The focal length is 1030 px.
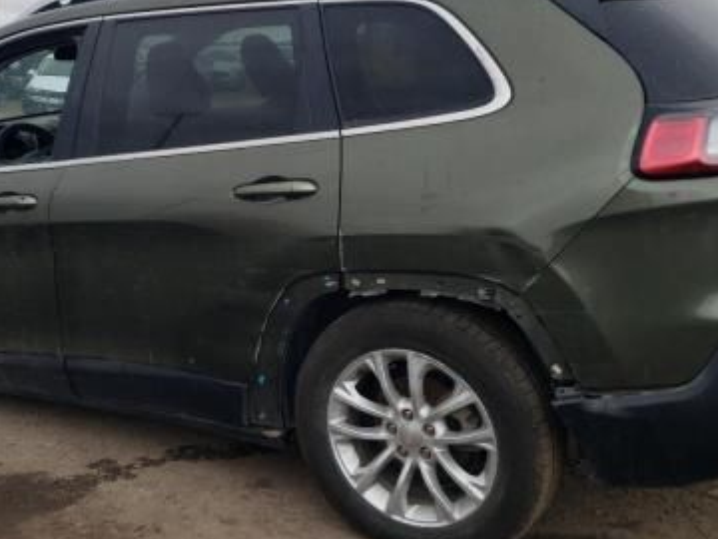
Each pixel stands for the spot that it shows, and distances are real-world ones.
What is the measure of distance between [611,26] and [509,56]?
10.8 inches

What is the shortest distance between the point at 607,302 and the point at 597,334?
0.09 meters

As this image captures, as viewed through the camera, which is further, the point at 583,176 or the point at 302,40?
the point at 302,40

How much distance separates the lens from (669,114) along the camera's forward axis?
268 centimetres

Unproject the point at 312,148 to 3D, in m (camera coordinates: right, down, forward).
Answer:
(-0.14, -0.36, 3.10)

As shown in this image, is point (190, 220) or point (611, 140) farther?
point (190, 220)

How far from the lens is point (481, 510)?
9.81ft

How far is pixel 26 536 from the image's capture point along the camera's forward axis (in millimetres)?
3276

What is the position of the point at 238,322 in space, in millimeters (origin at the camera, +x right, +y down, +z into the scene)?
(-387, 169, 3281)

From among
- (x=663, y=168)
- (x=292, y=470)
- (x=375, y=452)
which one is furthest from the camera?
(x=292, y=470)

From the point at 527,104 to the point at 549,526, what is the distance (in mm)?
1400

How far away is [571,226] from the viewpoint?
273 centimetres

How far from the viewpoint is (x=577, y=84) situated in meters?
2.79

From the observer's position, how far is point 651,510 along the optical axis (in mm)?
3521

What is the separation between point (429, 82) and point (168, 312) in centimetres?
116

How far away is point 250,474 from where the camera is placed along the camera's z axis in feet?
12.4

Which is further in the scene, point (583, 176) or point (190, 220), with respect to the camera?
point (190, 220)

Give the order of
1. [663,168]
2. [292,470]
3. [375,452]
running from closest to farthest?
[663,168]
[375,452]
[292,470]

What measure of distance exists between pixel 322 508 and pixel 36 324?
1253 millimetres

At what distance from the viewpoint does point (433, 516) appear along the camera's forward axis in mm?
3115

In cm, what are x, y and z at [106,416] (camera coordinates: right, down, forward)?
(-107, 62, 432)

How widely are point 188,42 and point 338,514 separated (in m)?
1.65

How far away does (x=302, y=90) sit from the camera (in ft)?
10.4
